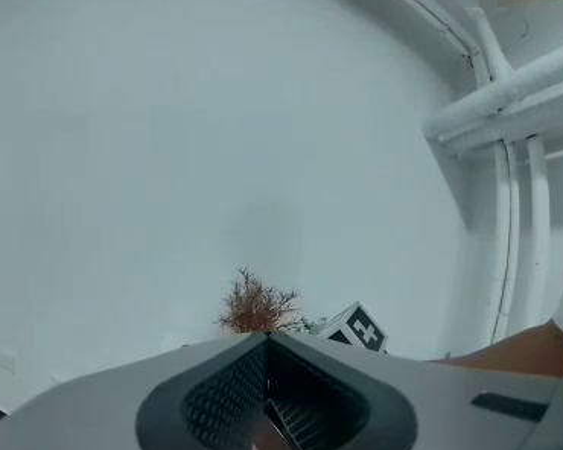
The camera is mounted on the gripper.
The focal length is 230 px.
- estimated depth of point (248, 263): 30 inches.
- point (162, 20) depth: 28 inches.
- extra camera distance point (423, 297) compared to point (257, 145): 10 inches.
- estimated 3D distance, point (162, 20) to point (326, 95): 31 inches.
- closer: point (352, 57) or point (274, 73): Point (274, 73).
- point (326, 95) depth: 37 inches.
